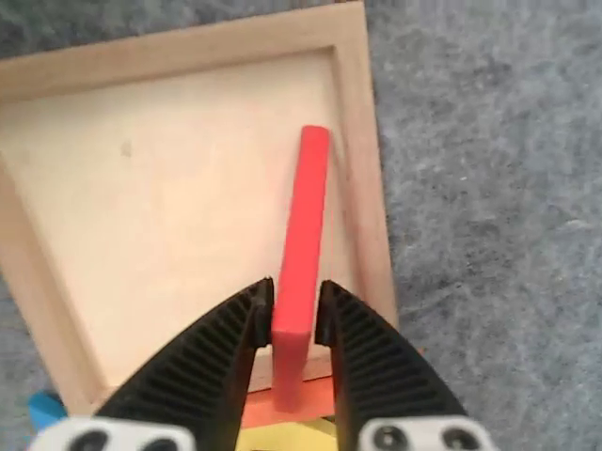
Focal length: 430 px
[request] How much larger is the depth of point column 278, row 419 than that of point column 118, row 183? Answer in meters. Digits only.
[reply] 0.025
[request] The wooden tray at column 359, row 141 is it farther from camera than point column 409, row 333? (yes/no)
[reply] No
[request] Which is further into the scene, point column 164, row 312 or point column 414, row 31?
[reply] point column 164, row 312
[request] Let me check the distance from point column 87, row 275 to the wooden tray at column 359, row 141. Answer in meters. Digits only.
[reply] 0.109
[request] Tell me the distance from the viewpoint to point column 483, row 262. Answer in meters. Digits only.
[reply] 0.171
[request] How far off is point column 164, row 312 from point column 278, row 419? Answer in meters. Digits only.
[reply] 0.063
